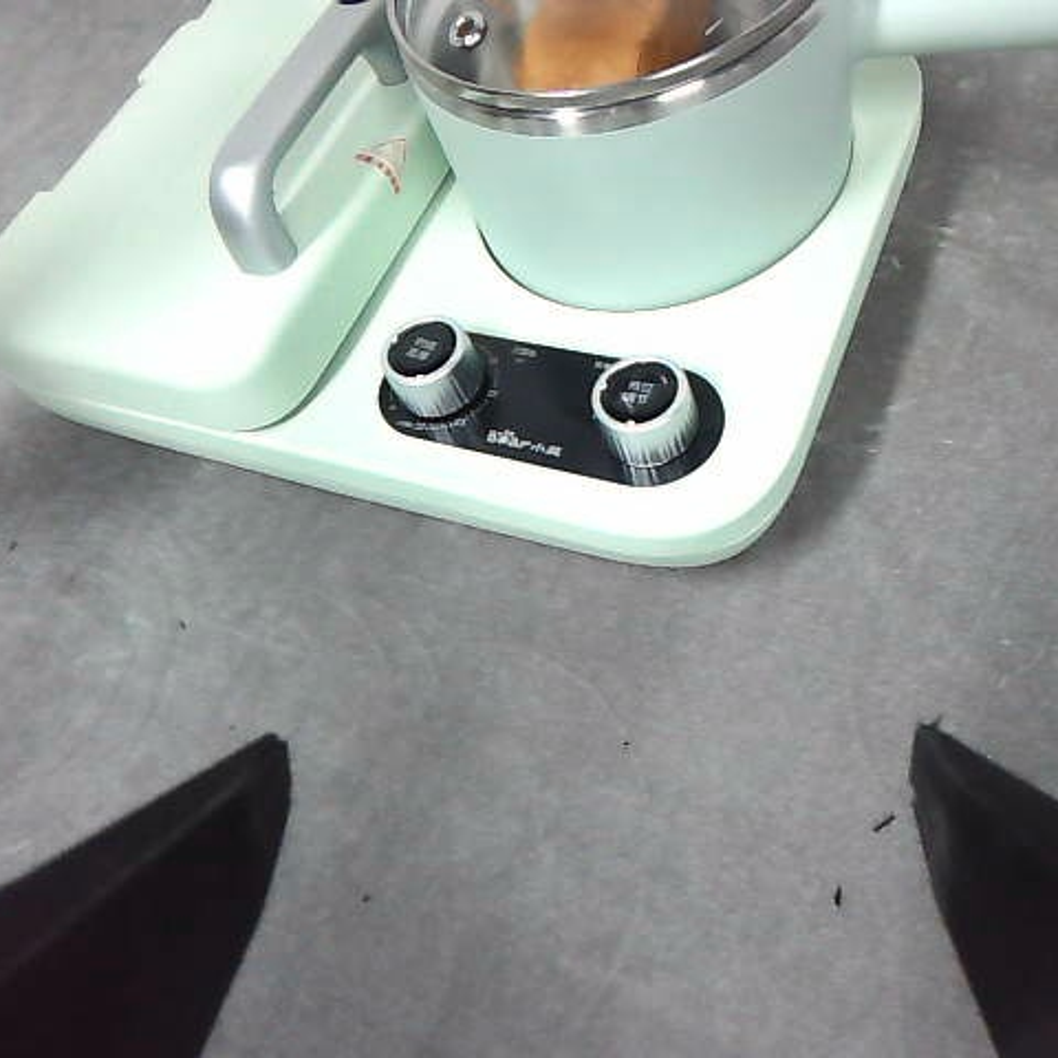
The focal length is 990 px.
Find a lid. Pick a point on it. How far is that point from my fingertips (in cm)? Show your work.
Where the fingertips would meet: at (607, 764), depth: about 12.3 cm
Lid: at (545, 67), depth: about 32.8 cm
Ahead = object depth - fingertip depth = 32.8 - 12.3 = 20.5 cm
Right of the fingertips: about -1.9 cm
Down from the fingertips: about -18.0 cm
Total distance = sqrt(ahead^2 + right^2 + down^2) = sqrt(20.5^2 + (-1.9)^2 + (-18.0)^2) = 27.3 cm
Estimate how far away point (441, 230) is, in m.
0.414
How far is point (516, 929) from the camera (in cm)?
32.0
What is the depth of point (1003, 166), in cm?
44.1
